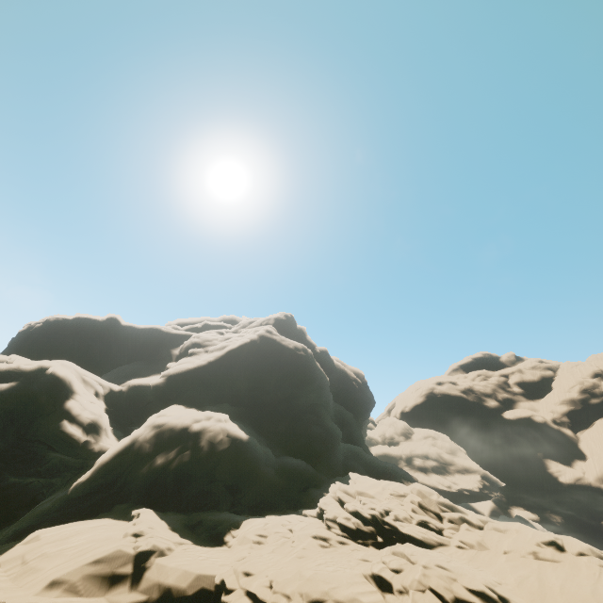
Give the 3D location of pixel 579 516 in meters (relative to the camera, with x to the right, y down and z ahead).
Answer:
(73.36, 56.72, 79.44)

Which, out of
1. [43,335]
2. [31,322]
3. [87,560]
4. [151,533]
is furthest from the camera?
[31,322]

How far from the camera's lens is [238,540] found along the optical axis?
17344mm

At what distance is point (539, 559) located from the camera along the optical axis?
42.2 feet

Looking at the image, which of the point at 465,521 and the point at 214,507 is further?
the point at 214,507

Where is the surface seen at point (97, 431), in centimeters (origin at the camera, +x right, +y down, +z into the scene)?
(-1651, 1056, 2441)

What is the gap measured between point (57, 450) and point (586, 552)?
3130 cm

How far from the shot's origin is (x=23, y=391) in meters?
22.7

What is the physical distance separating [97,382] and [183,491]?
54.7 ft

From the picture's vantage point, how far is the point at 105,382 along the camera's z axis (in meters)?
32.2

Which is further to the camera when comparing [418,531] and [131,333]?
[131,333]

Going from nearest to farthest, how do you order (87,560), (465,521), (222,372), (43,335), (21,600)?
1. (21,600)
2. (87,560)
3. (465,521)
4. (222,372)
5. (43,335)

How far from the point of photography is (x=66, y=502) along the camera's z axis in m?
19.1

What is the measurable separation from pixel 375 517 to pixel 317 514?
15.8 ft

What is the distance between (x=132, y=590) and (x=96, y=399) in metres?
20.5

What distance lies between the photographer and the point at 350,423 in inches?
2111

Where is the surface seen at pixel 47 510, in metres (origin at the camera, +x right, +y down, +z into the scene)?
(-15.69, 12.89, 18.62)

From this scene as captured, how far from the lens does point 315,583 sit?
11359 mm

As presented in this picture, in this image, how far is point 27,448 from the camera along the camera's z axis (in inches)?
855

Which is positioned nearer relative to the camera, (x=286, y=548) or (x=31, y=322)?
(x=286, y=548)

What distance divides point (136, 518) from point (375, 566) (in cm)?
1352

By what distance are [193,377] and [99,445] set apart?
1242 centimetres

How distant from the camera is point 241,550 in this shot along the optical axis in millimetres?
15953
